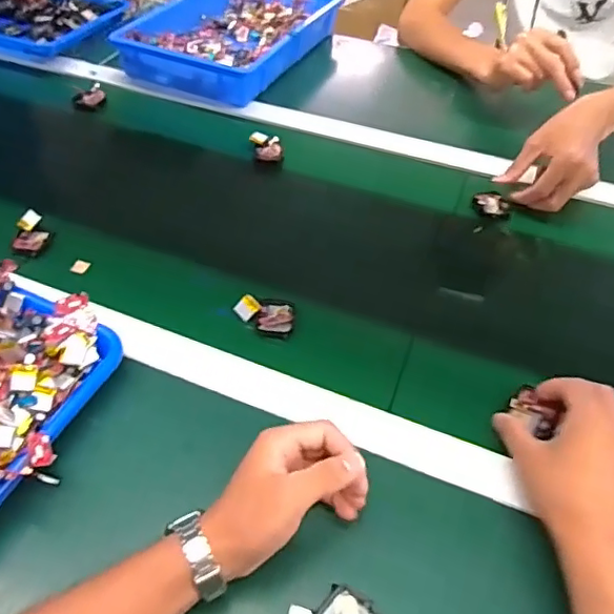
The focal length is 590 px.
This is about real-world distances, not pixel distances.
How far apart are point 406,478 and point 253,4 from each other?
0.884 metres

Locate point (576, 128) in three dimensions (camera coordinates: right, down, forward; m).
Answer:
(0.295, -0.200, 0.675)

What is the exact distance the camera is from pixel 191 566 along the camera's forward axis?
368 millimetres

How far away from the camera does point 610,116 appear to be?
2.317ft

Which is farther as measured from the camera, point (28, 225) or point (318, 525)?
point (28, 225)

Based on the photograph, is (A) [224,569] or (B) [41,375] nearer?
(A) [224,569]

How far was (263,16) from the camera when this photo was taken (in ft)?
3.297

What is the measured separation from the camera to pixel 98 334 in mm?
505

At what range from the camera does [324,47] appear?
0.994 metres

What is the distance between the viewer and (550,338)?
0.813 meters

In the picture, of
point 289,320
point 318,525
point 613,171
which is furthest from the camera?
point 613,171

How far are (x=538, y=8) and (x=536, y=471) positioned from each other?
82.0 cm

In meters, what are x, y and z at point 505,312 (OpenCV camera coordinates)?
(0.263, 0.005, 0.826)

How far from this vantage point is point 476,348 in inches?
33.86

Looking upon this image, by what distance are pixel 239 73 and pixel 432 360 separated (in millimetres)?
494

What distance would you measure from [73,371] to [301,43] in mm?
655

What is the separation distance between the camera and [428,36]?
966 millimetres

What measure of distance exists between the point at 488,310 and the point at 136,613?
638 mm

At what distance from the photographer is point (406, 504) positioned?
0.475 m

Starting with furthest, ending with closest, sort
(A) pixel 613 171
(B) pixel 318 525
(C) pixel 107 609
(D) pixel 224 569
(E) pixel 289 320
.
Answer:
1. (A) pixel 613 171
2. (E) pixel 289 320
3. (B) pixel 318 525
4. (D) pixel 224 569
5. (C) pixel 107 609

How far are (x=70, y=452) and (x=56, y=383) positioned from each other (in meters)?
0.062

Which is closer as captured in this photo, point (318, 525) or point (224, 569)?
point (224, 569)

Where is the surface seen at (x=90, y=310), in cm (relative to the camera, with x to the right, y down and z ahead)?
(-19.2, 0.2, 50.5)
